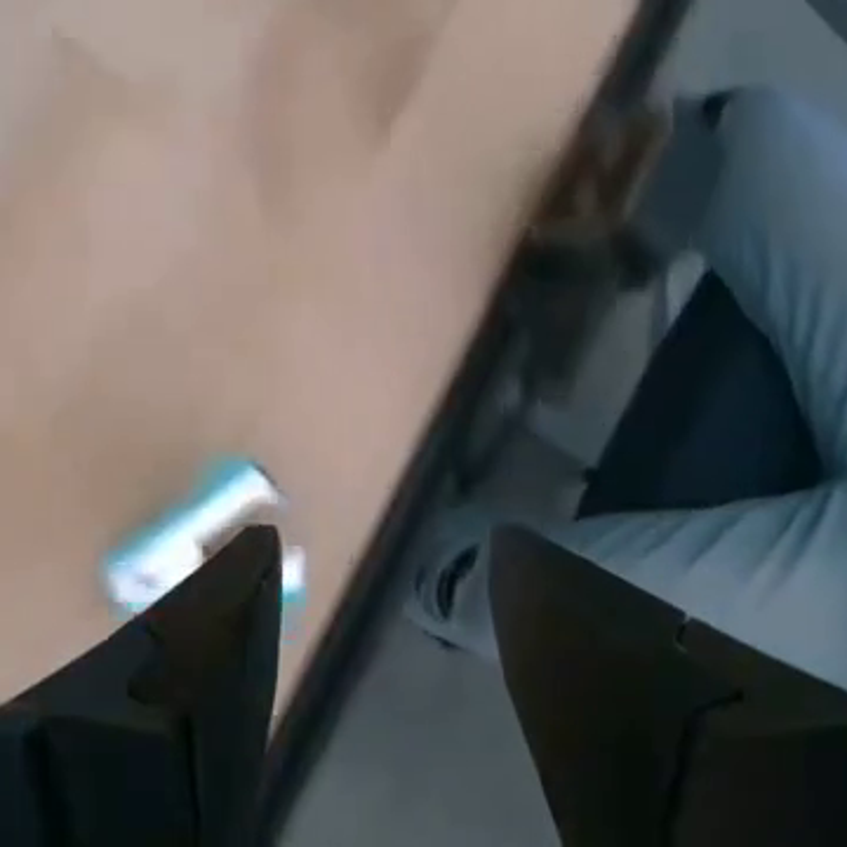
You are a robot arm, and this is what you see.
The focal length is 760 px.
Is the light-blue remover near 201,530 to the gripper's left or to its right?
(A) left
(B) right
(A)
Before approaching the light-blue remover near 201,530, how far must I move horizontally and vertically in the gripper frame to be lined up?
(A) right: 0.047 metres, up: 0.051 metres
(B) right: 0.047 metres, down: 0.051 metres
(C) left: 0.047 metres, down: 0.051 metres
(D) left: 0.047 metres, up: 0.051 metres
(C)
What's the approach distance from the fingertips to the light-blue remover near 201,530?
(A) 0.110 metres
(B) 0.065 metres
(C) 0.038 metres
(A)
